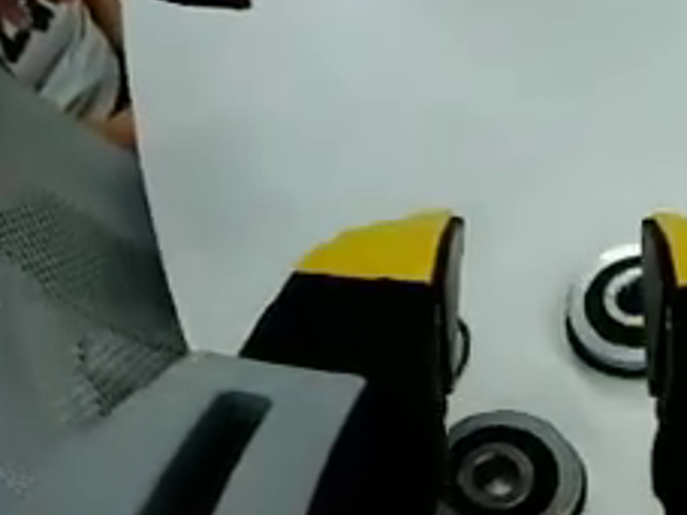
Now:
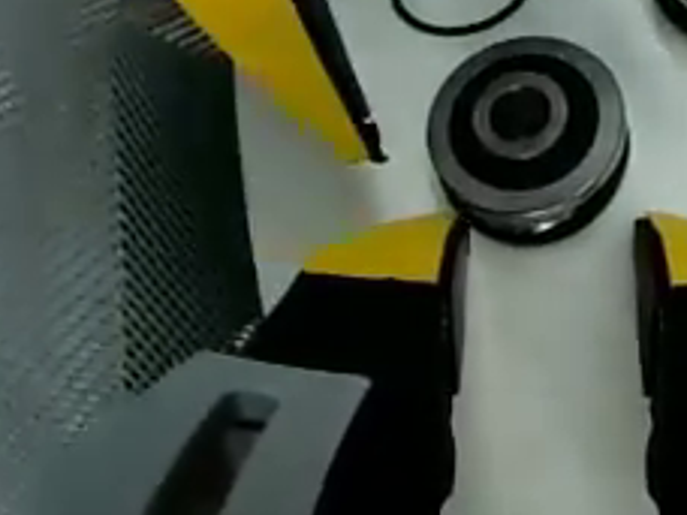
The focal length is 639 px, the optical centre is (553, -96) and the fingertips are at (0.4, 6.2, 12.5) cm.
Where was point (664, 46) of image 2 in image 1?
[589, 387]
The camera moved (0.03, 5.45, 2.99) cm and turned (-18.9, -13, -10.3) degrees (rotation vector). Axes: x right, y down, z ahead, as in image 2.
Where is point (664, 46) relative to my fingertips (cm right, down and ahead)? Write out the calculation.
Match in image 1: (589, 387)
Lens distortion: too large to triangulate
Estimated depth ≈ 15.2 cm
Right of the camera = (x - centre x) × depth / focal length = (664 - 553) × 15.2 / 639 = 2.6 cm
Down from the camera = (y - centre y) × depth / focal length = (46 - (-96)) × 15.2 / 639 = 3.4 cm
Offset = (right, down, depth) - fingertips = (2.6, 3.4, 15.2) - (0.4, 6.2, 12.5) = (2.2, -2.8, 2.7) cm
Would the fingertips close on that exact spot? no
